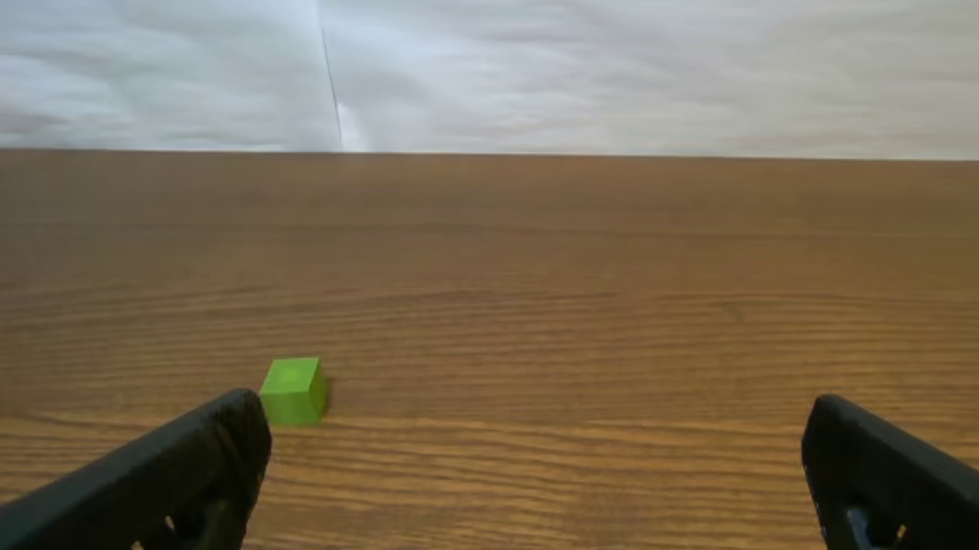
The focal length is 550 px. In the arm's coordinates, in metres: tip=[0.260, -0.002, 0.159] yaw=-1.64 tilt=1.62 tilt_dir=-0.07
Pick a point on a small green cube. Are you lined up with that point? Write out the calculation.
Small green cube: at (295, 388)
Spot straight below the gripper: below the image
Gap right in the image ≈ -0.140 m
Gap up in the image ≈ 0.136 m
Image right, in the arm's axes = (cos(yaw), sin(yaw)) = (cos(-1.64), sin(-1.64)) = (-0.069, -0.998)
Image up, in the arm's axes = (-sin(yaw), cos(yaw)) = (0.998, -0.069)
Move = gap right × image right + gap up × image up = -0.140 × (-0.069, -0.998) + 0.136 × (0.998, -0.069) = (0.145, 0.130) m
New position = tip + move = (0.260, -0.002) + (0.145, 0.130) = (0.405, 0.128) m
Distance to move = √(0.145² + 0.130²) = 0.195 m
Lined up (within 0.02 m)? 0.195 ≥ 0.02, so no
